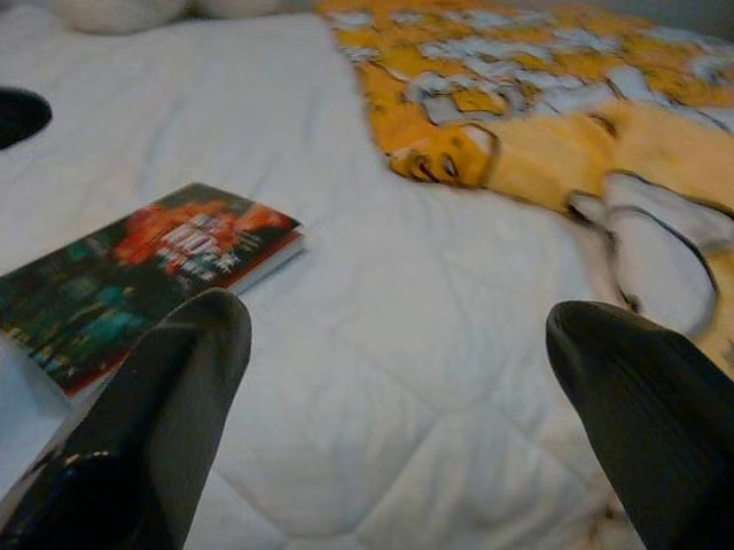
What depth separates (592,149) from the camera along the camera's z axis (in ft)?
1.482

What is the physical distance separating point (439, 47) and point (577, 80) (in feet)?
0.899

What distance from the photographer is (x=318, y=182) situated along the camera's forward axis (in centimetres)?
47.7

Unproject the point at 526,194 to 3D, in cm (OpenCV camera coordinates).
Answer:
(15.1, -7.4, 44.0)

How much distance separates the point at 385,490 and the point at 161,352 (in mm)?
238

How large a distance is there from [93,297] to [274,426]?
165 millimetres

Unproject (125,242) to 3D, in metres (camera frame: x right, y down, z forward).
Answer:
(-0.195, -0.024, 0.375)

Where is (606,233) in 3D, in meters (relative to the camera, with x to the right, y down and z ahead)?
(0.198, -0.032, 0.385)

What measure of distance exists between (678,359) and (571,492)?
0.262 metres

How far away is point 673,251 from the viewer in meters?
0.352

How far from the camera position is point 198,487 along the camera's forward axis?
7.5 centimetres

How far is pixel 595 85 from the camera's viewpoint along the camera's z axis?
71.0cm

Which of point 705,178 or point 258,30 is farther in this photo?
point 258,30

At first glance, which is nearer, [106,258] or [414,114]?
[106,258]

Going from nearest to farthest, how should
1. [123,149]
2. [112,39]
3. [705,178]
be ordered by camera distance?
[705,178] → [123,149] → [112,39]

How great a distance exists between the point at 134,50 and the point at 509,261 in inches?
31.97

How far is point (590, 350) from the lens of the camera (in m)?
0.085

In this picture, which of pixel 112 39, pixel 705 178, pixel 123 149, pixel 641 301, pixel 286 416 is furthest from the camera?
pixel 112 39

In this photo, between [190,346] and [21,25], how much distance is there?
4.050 feet

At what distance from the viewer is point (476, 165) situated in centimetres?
46.2

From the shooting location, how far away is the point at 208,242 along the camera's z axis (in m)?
0.371

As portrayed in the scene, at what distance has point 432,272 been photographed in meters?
0.373

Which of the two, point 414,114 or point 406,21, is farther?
point 406,21
